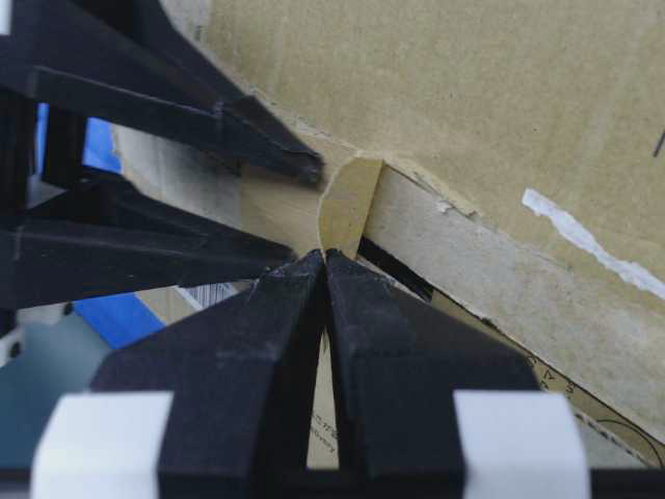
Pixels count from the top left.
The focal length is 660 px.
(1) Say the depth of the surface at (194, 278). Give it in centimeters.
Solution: 18.0 centimeters
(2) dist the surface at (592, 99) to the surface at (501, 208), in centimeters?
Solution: 3.2 centimeters
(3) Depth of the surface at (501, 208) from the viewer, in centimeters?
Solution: 15.5 centimeters
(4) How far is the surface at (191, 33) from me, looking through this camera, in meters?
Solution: 0.225 meters
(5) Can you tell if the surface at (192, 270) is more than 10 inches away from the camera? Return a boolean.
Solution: false
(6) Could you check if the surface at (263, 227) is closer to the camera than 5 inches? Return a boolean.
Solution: false
